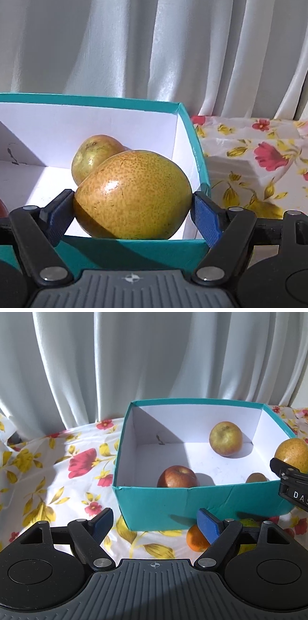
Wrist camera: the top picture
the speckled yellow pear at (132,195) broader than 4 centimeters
Yes

